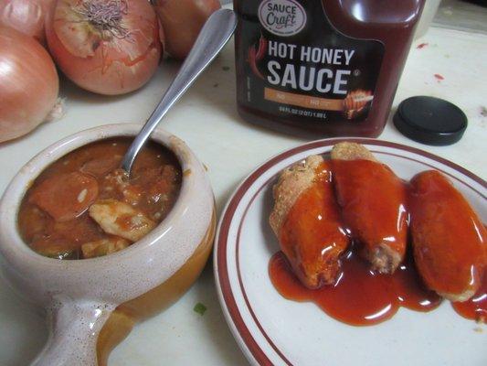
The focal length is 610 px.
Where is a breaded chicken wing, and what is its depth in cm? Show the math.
Location: (309, 221)
Endpoints: (301, 163), (318, 286)
Span in pixels = sqrt((318 - 301)^2 + (286 - 163)^2) = 124 px
True span: about 6.9 cm
Distance from the camera = focal length * true span / span in pixels = 610 * 6.9 / 124 = 33.9 cm
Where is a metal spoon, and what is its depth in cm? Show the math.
Location: (187, 75)
Endpoints: (121, 166), (231, 11)
Span in pixels = sqrt((231 - 121)^2 + (166 - 11)^2) = 190 px
True span: about 12.6 cm
Distance from the camera = focal length * true span / span in pixels = 610 * 12.6 / 190 = 40.5 cm
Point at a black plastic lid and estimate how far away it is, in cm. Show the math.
Location: (430, 121)
Endpoints: (395, 114), (466, 127)
Span in pixels = sqrt((466 - 395)^2 + (127 - 114)^2) = 72 px
True span: about 5.1 cm
Distance from the camera = focal length * true span / span in pixels = 610 * 5.1 / 72 = 43.2 cm
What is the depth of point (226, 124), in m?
0.45
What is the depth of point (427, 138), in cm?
42.2
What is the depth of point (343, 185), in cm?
34.7
